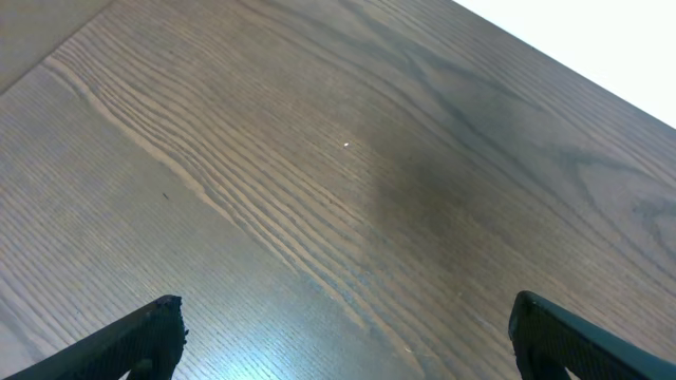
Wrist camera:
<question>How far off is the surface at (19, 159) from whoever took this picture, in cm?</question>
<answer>The camera is 34.3 cm from the surface at (19, 159).</answer>
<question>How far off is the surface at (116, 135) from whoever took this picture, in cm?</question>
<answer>The camera is 35.1 cm from the surface at (116, 135).</answer>
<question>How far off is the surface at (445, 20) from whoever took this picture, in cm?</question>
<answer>The camera is 39.0 cm from the surface at (445, 20).</answer>
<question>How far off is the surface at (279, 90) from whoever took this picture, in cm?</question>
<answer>The camera is 36.5 cm from the surface at (279, 90).</answer>
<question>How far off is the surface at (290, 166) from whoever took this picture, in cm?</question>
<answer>The camera is 34.1 cm from the surface at (290, 166).</answer>
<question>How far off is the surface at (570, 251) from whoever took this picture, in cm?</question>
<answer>The camera is 31.9 cm from the surface at (570, 251).</answer>
